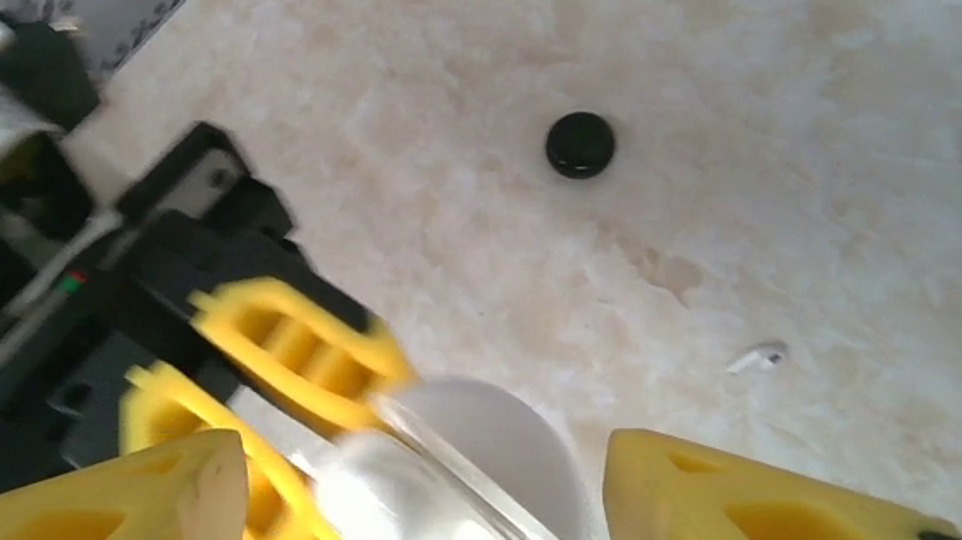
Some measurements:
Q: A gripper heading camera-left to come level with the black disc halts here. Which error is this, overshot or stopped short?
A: overshot
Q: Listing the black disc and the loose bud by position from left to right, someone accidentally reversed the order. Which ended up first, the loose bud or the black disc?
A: the loose bud
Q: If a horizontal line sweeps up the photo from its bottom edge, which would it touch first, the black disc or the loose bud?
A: the loose bud
